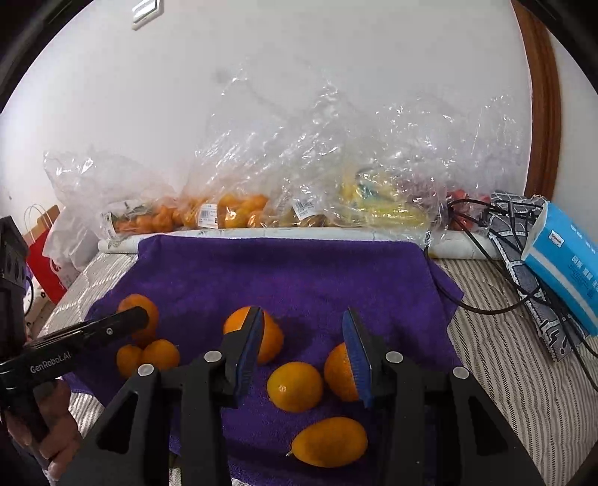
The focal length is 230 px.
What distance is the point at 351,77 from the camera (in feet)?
0.904

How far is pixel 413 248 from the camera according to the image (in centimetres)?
20.1

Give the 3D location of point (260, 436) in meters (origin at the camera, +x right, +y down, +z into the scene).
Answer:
(-0.028, 0.119, 0.114)

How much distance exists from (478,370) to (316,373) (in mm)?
133

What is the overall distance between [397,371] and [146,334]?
190mm

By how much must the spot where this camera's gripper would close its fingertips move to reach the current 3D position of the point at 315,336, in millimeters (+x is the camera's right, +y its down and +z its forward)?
(9, 30, 49)

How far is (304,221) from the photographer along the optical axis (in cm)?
28.1

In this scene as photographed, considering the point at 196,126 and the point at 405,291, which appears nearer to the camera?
the point at 405,291

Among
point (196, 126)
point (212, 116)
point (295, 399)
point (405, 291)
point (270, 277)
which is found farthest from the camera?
point (196, 126)

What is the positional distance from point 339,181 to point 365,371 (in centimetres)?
24.1

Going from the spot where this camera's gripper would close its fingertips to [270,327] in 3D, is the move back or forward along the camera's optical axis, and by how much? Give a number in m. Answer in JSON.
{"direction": "forward", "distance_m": 0.033}

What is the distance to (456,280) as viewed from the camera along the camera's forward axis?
0.209 m

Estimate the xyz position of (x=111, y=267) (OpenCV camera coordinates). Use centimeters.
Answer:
(-34.8, 2.3, 30.9)

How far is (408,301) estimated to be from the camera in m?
0.172

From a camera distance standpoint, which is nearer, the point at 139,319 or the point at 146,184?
the point at 139,319

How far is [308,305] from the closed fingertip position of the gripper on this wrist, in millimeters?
76

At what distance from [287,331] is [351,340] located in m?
0.097

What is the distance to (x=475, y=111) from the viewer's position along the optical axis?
26.1cm

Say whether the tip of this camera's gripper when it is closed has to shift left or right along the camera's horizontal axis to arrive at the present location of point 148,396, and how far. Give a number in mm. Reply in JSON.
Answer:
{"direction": "left", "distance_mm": 50}

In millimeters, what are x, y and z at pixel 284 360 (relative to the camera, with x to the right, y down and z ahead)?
(-14, 81, 162)

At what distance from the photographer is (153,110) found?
0.319 metres

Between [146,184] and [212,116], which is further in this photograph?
[146,184]

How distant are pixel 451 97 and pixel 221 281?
1.483 feet

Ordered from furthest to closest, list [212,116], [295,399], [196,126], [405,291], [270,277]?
[196,126] → [212,116] → [270,277] → [405,291] → [295,399]

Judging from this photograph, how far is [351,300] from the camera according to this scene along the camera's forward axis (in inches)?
7.94

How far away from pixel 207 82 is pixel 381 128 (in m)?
0.301

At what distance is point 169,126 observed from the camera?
1.095 feet
